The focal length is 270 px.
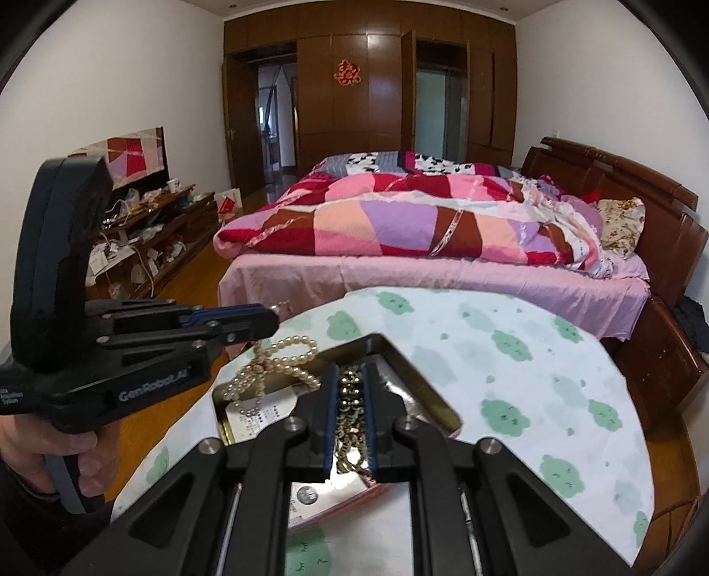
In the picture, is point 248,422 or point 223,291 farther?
point 223,291

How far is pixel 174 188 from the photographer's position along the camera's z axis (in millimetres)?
1565

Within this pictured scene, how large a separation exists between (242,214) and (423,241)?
2.491 metres

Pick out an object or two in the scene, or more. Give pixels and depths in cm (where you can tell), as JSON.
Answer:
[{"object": "gold chain", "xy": [349, 425]}, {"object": "open tin", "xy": [425, 398], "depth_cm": 26.1}]

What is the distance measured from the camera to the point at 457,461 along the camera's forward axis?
64 mm

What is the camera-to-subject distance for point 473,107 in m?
2.208

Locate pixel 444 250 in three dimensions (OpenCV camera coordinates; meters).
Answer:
(0.317, -0.167, 0.821)

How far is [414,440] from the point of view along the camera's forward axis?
0.229 ft

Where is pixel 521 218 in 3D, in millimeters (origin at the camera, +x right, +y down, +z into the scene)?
(718, -344, 902)

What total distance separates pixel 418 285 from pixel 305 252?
36.2 centimetres

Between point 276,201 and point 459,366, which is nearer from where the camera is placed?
point 459,366

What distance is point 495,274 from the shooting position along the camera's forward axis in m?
0.792

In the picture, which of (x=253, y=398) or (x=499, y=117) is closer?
(x=253, y=398)

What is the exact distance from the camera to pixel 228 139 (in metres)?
2.637

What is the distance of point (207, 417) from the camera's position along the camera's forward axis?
0.249m

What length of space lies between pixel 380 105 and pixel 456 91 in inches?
43.46

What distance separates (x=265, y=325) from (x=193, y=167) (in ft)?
9.310

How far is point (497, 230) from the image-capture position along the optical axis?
0.838 meters
